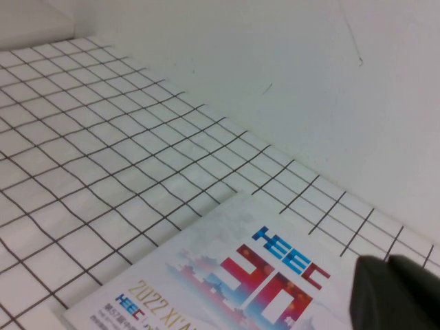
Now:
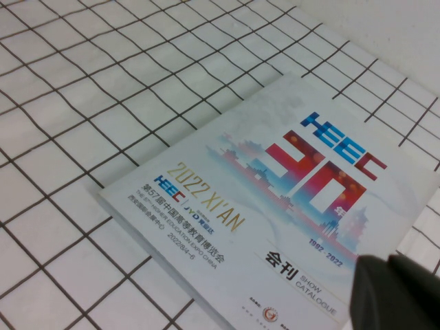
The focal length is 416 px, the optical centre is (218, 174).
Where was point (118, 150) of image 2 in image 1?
[83, 270]
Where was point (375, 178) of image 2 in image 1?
[320, 287]
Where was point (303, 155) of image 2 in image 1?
[255, 268]
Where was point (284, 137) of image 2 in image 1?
[237, 250]
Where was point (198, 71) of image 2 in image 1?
[160, 191]
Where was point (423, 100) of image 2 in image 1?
[361, 211]
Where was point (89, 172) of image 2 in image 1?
[54, 293]
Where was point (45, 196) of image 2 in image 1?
[11, 319]
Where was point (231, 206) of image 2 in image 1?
[188, 321]
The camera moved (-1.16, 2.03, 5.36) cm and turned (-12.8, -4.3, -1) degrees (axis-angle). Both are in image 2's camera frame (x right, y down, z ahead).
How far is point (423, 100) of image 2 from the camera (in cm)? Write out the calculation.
Same point in image 1: (361, 211)
Lens distortion: small
With the camera's turn undone = (361, 211) rotated by (12.8, 4.3, 1) degrees = (398, 120)
Disparity in x = 398 − 423 = -25 px
Pixels from centre = 398 − 218 = 180 px
Depth = (focal length × move right − pixels from centre × move ahead) ÷ disparity = (416 × (-1.16) − 180 × 5.36) ÷ (-25) = (-482.56 − 964.8) ÷ (-25) = -1447.36 ÷ (-25) = 57.9 cm
